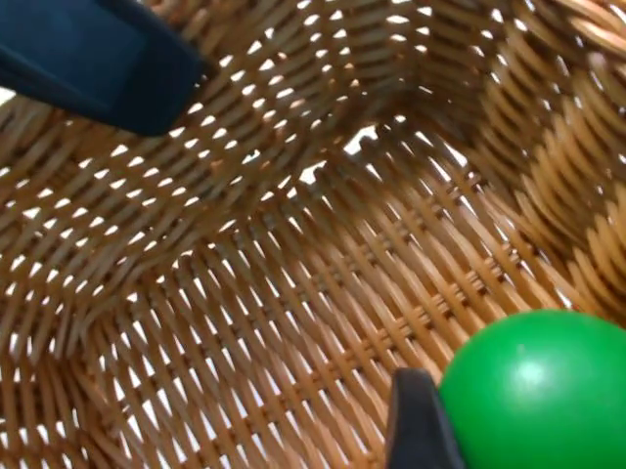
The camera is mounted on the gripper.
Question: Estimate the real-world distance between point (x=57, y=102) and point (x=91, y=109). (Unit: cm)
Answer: 0.7 cm

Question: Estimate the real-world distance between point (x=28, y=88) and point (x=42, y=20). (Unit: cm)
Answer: 1.4 cm

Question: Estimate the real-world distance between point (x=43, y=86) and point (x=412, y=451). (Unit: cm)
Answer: 10.1 cm

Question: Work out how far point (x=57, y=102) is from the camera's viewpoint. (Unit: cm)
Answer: 12.8 cm

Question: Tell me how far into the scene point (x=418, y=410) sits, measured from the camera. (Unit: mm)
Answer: 99 mm

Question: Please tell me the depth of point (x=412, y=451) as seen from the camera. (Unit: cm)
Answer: 8.7 cm

